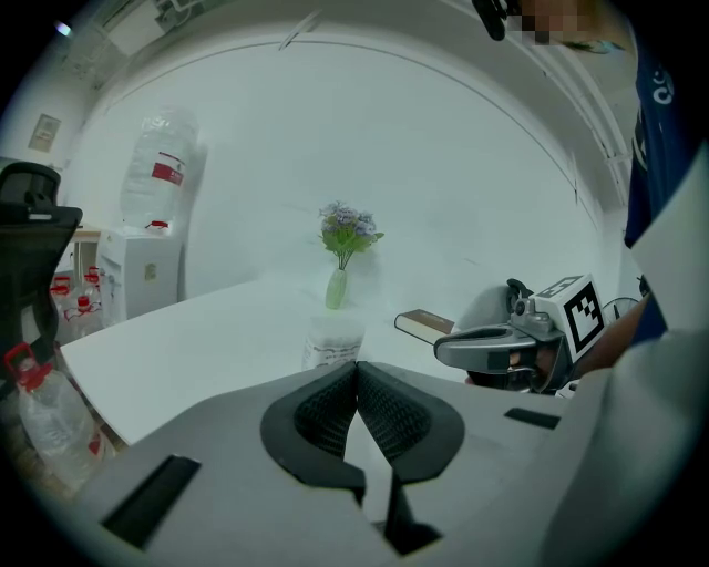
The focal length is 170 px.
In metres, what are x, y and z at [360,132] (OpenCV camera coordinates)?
(0.019, -0.633, 0.568)

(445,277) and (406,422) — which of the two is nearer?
(406,422)

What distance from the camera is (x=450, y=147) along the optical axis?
602mm

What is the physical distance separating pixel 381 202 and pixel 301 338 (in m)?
0.57

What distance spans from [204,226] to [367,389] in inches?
35.13

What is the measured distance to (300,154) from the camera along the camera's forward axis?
1.859ft

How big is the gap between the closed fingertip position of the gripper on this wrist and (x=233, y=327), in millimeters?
275

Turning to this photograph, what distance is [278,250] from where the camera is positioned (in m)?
0.62

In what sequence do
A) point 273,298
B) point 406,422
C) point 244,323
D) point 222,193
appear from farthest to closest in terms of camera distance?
1. point 222,193
2. point 273,298
3. point 244,323
4. point 406,422

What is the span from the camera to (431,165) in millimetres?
610

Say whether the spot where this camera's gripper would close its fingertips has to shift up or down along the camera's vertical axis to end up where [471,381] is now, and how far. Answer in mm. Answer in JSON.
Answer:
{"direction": "down", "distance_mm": 77}

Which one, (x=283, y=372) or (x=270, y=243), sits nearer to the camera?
(x=283, y=372)

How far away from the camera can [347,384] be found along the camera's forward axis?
9.1 cm

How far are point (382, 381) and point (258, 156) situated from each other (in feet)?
2.83

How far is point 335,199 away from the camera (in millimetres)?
604

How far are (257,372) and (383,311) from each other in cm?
53.4

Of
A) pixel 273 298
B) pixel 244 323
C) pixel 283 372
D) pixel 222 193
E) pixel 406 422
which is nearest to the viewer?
pixel 406 422

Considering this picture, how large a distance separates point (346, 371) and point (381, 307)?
59.4 centimetres

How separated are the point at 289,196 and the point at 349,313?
50.3 cm

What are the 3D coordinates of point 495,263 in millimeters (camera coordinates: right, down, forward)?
(707, -96, 701)

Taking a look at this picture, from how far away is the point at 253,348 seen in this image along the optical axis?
226 millimetres

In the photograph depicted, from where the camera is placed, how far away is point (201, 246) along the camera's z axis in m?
0.58

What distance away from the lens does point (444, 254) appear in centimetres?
66.9

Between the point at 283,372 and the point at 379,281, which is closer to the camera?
the point at 283,372

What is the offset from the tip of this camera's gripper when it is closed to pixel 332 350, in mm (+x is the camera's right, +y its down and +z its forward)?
(-35, 27, 76)

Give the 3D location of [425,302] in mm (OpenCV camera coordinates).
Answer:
(304, 92, 693)

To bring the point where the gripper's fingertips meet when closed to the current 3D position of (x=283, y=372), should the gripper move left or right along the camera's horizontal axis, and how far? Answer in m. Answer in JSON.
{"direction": "left", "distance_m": 0.106}
